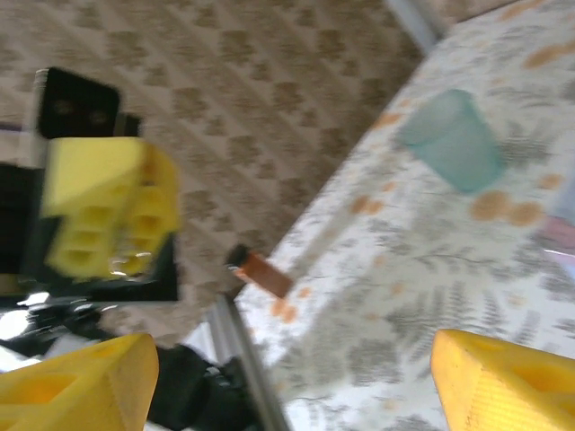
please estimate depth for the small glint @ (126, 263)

155 mm

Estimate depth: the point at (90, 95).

200 mm

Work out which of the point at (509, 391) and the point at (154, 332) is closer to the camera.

the point at (509, 391)

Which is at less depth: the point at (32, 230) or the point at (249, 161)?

the point at (32, 230)

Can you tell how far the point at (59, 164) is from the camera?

128 mm

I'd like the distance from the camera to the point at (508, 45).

520 mm

